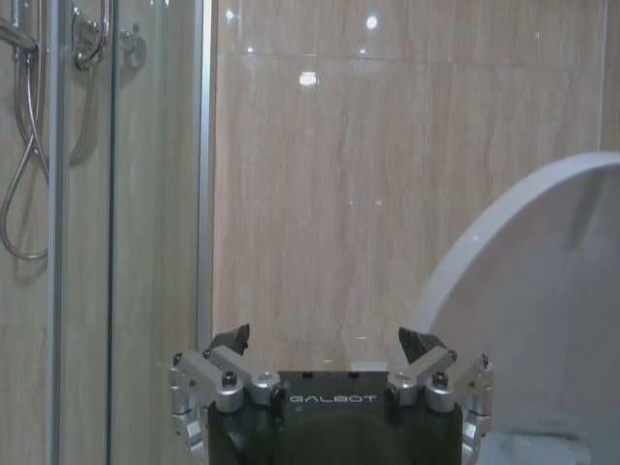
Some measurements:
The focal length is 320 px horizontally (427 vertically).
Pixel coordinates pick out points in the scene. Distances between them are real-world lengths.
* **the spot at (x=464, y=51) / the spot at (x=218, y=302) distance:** 89 cm.
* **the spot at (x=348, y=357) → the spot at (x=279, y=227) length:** 35 cm.
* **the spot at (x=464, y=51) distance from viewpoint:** 89 cm.
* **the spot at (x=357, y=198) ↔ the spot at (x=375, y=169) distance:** 8 cm.
